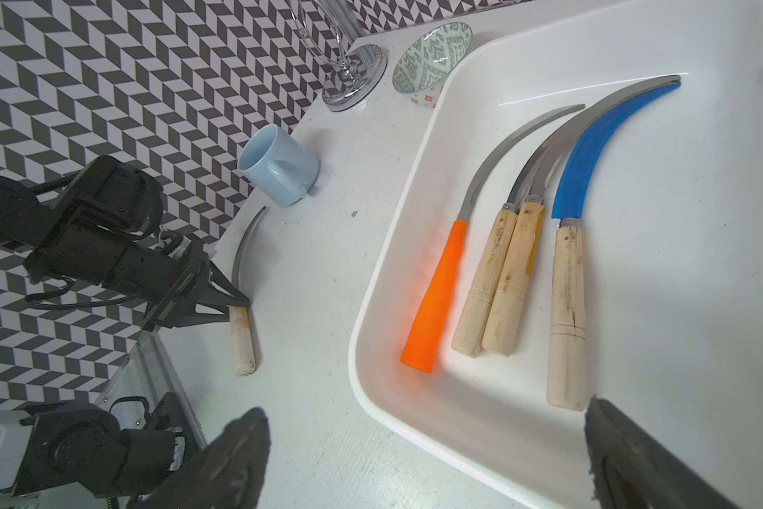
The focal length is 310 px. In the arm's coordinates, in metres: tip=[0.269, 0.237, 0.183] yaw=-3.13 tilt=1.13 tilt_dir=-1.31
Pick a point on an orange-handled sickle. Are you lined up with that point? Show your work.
Orange-handled sickle: at (419, 352)
Spot straight below the gripper: (516, 447)
Error right in the image ≈ -0.067 m
Error up in the image ≈ 0.067 m
Image right, in the arm's axes = (cos(yaw), sin(yaw)) = (cos(-3.13), sin(-3.13)) = (-1.000, -0.012)
Image up, in the arm's axes = (-sin(yaw), cos(yaw)) = (0.012, -1.000)
Move = error right * image right + error up * image up = -0.067 * (-1.000, -0.012) + 0.067 * (0.012, -1.000) = (0.068, -0.066) m
Target = tip + move = (0.269, 0.237) + (0.068, -0.066) = (0.337, 0.171) m
Distance to move = sqrt(0.068^2 + (-0.066)^2) = 0.095 m
Lined up (within 0.02 m)? 0.095 >= 0.02, so no
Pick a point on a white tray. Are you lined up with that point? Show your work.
White tray: at (696, 334)
Spot straight below the gripper: (516, 447)
Error right in the image ≈ 0.124 m
Error up in the image ≈ 0.056 m
Image right, in the arm's axes = (cos(yaw), sin(yaw)) = (cos(-3.13), sin(-3.13)) = (-1.000, -0.012)
Image up, in the arm's axes = (-sin(yaw), cos(yaw)) = (0.012, -1.000)
Move = error right * image right + error up * image up = 0.124 * (-1.000, -0.012) + 0.056 * (0.012, -1.000) = (-0.123, -0.057) m
Target = tip + move = (0.269, 0.237) + (-0.123, -0.057) = (0.146, 0.180) m
Distance to move = sqrt((-0.123)^2 + (-0.057)^2) = 0.136 m
Lined up (within 0.02 m)? 0.136 >= 0.02, so no
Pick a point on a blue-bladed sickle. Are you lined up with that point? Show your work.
Blue-bladed sickle: at (566, 381)
Spot straight below the gripper: (516, 447)
Error right in the image ≈ 0.041 m
Error up in the image ≈ 0.034 m
Image right, in the arm's axes = (cos(yaw), sin(yaw)) = (cos(-3.13), sin(-3.13)) = (-1.000, -0.012)
Image up, in the arm's axes = (-sin(yaw), cos(yaw)) = (0.012, -1.000)
Move = error right * image right + error up * image up = 0.041 * (-1.000, -0.012) + 0.034 * (0.012, -1.000) = (-0.041, -0.034) m
Target = tip + move = (0.269, 0.237) + (-0.041, -0.034) = (0.228, 0.203) m
Distance to move = sqrt((-0.041)^2 + (-0.034)^2) = 0.053 m
Lined up (within 0.02 m)? 0.053 >= 0.02, so no
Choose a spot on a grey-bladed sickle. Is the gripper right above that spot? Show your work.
Grey-bladed sickle: at (538, 122)
Spot straight below the gripper: (516, 447)
Error right in the image ≈ 0.077 m
Error up in the image ≈ 0.280 m
Image right, in the arm's axes = (cos(yaw), sin(yaw)) = (cos(-3.13), sin(-3.13)) = (-1.000, -0.012)
Image up, in the arm's axes = (-sin(yaw), cos(yaw)) = (0.012, -1.000)
Move = error right * image right + error up * image up = 0.077 * (-1.000, -0.012) + 0.280 * (0.012, -1.000) = (-0.074, -0.281) m
Target = tip + move = (0.269, 0.237) + (-0.074, -0.281) = (0.195, -0.044) m
Distance to move = sqrt((-0.074)^2 + (-0.281)^2) = 0.291 m
Lined up (within 0.02 m)? 0.291 >= 0.02, so no
